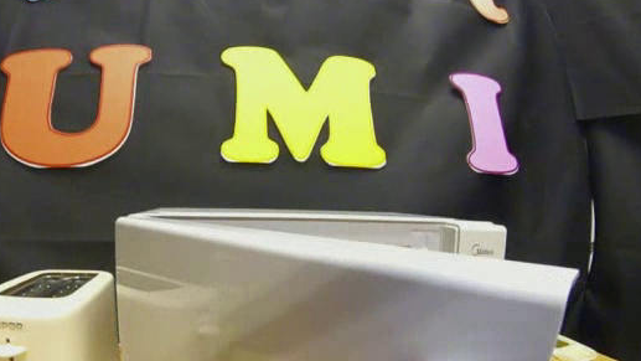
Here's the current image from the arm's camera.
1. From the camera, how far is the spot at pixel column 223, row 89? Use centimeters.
It's about 76.0 centimeters away.
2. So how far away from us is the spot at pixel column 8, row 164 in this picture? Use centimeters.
Roughly 58.7 centimeters from the viewpoint.
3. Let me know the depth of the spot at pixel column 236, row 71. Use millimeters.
775 millimeters.
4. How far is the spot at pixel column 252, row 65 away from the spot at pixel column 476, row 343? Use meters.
My estimate is 0.776 meters.
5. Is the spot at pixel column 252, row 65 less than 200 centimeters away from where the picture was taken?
Yes.
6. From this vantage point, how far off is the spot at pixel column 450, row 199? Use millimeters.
863 millimeters or so.
